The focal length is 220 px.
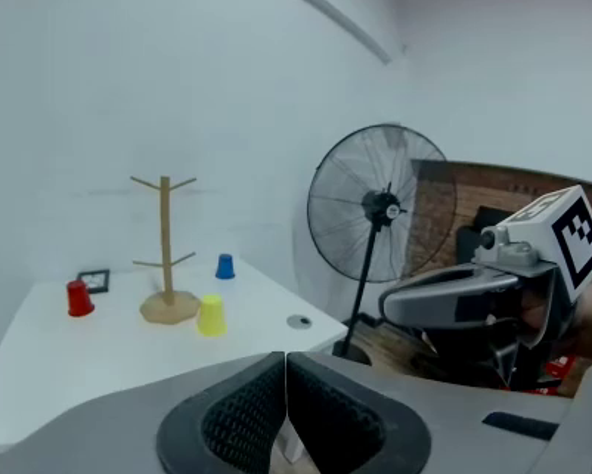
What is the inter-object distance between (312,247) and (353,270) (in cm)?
27.2

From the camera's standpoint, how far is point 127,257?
0.676m

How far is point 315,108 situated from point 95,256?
1.186 meters

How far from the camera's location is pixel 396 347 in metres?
1.616

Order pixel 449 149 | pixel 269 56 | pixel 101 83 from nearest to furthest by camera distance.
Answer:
pixel 101 83, pixel 269 56, pixel 449 149

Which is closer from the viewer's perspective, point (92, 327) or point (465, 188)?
point (92, 327)

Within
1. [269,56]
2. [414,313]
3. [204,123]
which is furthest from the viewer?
[269,56]

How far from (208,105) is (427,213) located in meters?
1.557

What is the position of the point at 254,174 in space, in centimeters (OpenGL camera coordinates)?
(-17.9, 27.4, -94.9)

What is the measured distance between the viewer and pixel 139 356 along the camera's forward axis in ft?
1.148

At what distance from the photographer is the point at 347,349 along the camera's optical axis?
1399 mm

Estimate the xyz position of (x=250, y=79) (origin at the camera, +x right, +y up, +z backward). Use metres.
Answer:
(-0.184, 0.671, -0.822)

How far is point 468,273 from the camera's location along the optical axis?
7.02 inches

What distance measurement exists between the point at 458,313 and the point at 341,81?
141.6 centimetres

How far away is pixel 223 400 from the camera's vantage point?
0.061 metres

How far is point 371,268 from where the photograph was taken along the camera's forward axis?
127.5cm

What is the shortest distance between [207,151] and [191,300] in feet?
1.836

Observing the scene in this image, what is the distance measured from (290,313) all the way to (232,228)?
0.497 metres

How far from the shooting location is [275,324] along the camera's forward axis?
21.33 inches

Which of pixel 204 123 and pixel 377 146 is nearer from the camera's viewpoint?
pixel 204 123

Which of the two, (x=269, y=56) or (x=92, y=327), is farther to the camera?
(x=269, y=56)

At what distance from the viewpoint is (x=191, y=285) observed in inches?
26.43

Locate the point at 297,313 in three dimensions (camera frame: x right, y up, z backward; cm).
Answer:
(0.6, -21.5, -60.1)
